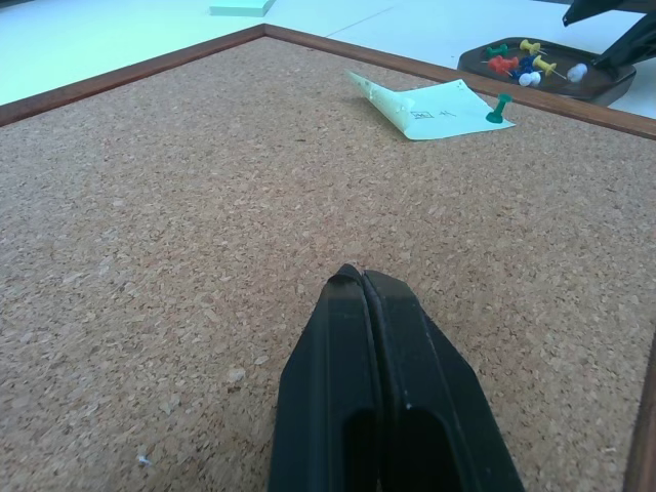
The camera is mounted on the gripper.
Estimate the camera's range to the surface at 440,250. 128 millimetres.
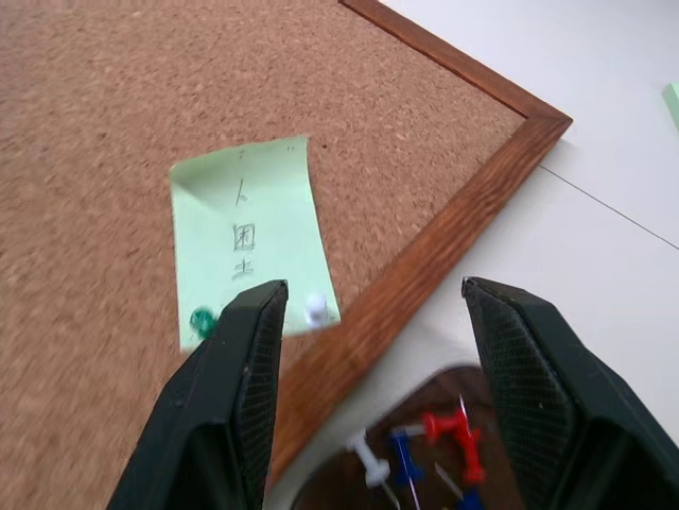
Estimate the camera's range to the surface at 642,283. 184 millimetres.
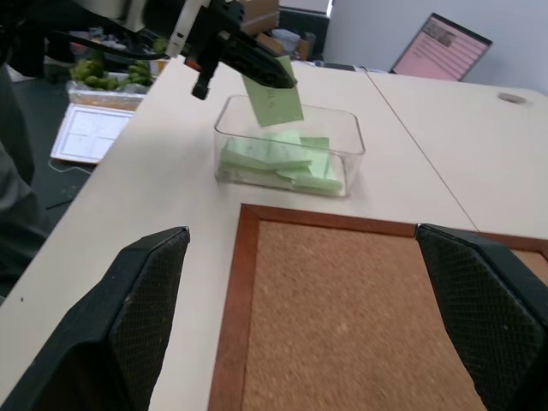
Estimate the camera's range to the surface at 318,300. 229 millimetres.
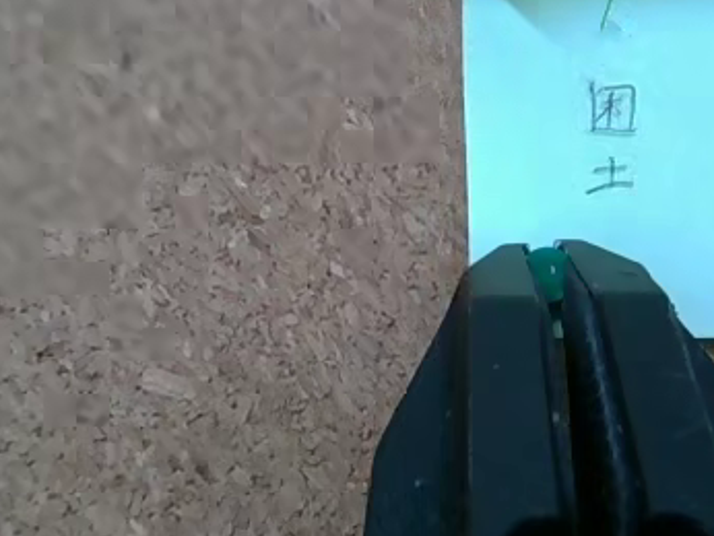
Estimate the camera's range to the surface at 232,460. 107 millimetres.
